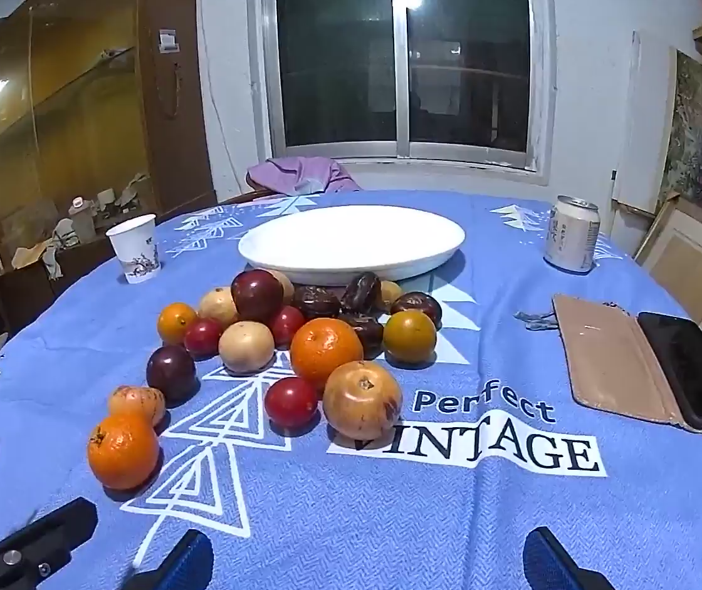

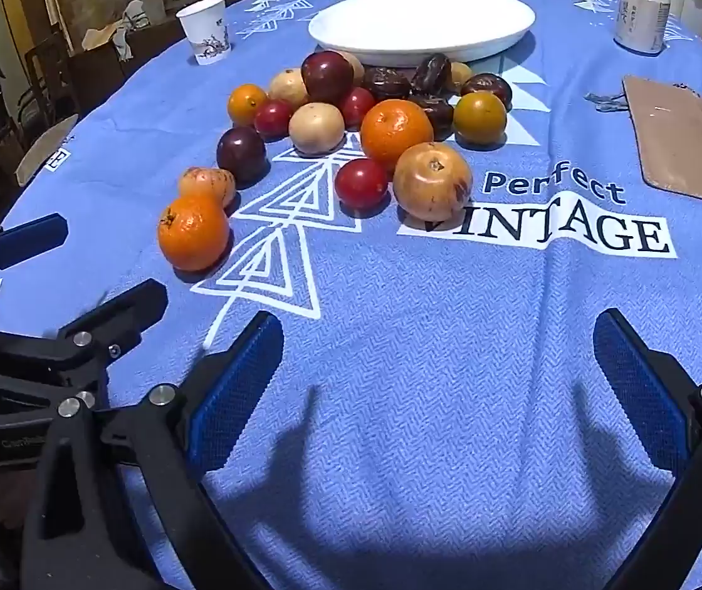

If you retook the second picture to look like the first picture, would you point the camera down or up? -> up
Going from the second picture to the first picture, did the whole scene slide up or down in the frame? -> down
